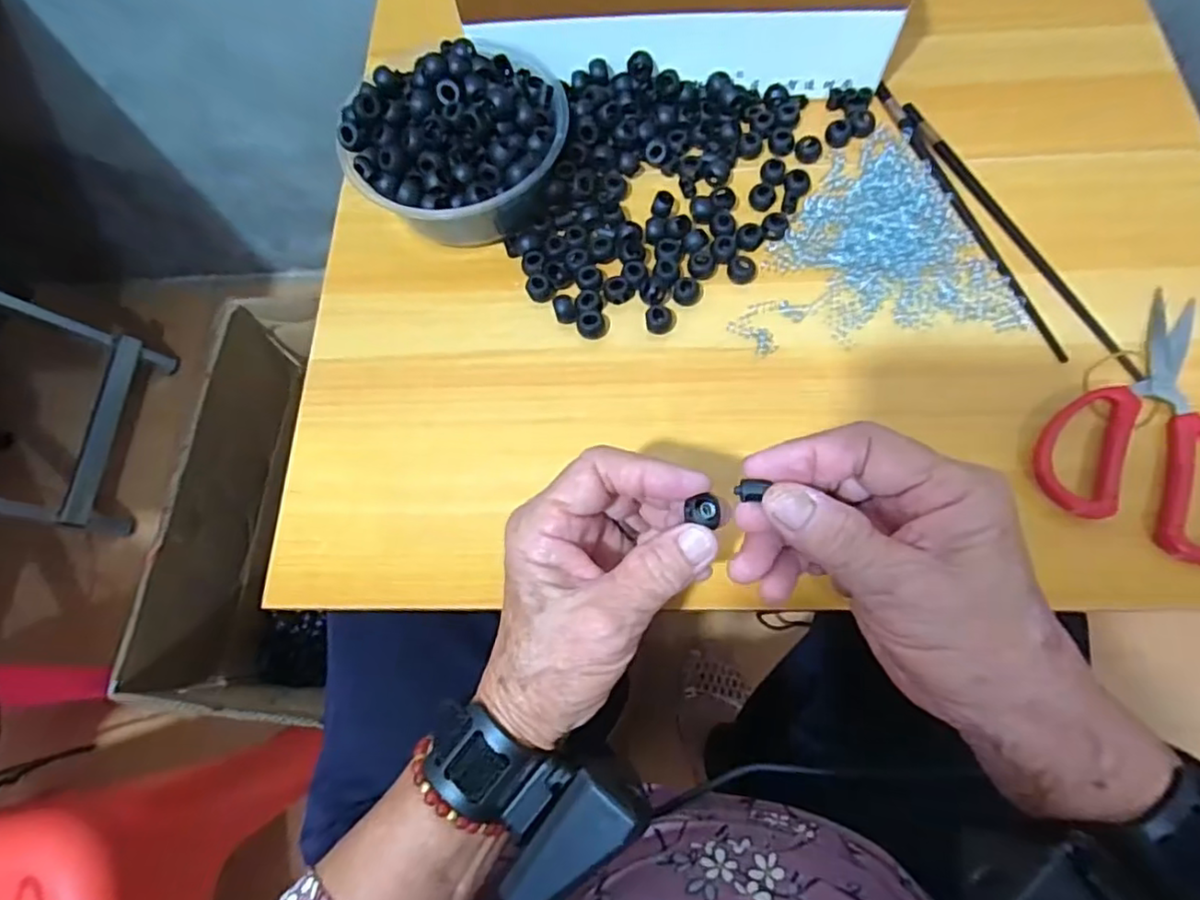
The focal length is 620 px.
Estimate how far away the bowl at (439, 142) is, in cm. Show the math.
Edges: (338, 138), (566, 138)
Real size ≈ 14.9 cm
Apparent size = 566 − 338 = 228 px
Depth = focal length × real size ÷ apparent size = 620 × 14.9 ÷ 228 = 40.5 cm
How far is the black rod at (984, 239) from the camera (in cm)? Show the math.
Edges: (878, 85), (1066, 360)
Real size ≈ 21.5 cm
Apparent size = √((1066 − 878)² + (360 − 85)²) = 333 px
Depth = focal length × real size ÷ apparent size = 620 × 21.5 ÷ 333 = 40.0 cm
